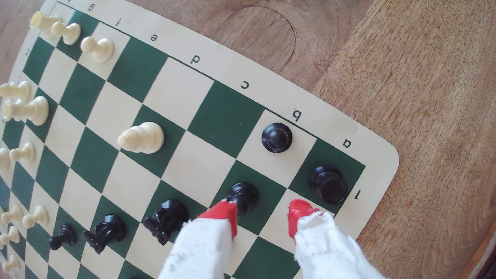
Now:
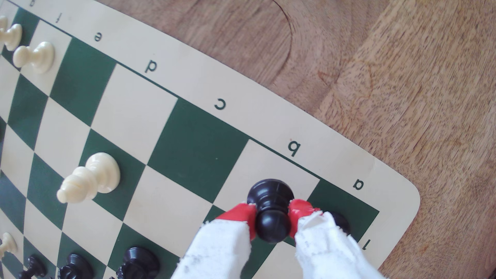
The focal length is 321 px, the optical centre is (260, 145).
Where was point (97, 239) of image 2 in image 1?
[135, 197]
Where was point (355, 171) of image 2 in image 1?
[343, 133]
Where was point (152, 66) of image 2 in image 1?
[196, 59]
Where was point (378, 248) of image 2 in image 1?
[369, 200]
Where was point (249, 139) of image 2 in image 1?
[265, 109]
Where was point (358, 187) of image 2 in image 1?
[346, 145]
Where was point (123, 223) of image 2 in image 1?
[161, 180]
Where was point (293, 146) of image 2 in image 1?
[296, 114]
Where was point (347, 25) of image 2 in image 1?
[332, 31]
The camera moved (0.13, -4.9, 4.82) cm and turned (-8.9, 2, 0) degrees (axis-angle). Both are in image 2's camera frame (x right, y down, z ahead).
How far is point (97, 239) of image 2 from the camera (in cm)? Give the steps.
In image 1: (135, 197)
Lens distortion: too large to triangulate
Depth ≈ 15.1 cm
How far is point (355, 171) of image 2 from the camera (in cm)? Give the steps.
In image 1: (343, 133)
Lens distortion: small
Without the rotation = (343, 133) rotated by (8.9, -2, 0) degrees = (333, 83)
Disparity in y = 83 - 171 = -88 px
Pixels from centre = 83 - 145 = -62 px
Depth = (focal length * move down - pixels from centre * move ahead) / disparity = (321 * (-4.9) - (-62) * 4.82) / (-88) = (-1572.9 - (-298.84)) / (-88) = -1274.06 / (-88) = 14.5 cm
